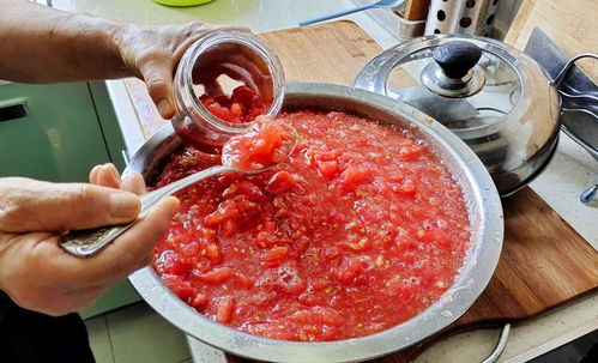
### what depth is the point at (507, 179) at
27.8 in, roughly.

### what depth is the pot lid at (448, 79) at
28.7 in, roughly.

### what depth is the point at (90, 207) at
19.8 in, roughly.

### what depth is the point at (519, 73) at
29.1 in, roughly.

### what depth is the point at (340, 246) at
24.8 in, roughly.

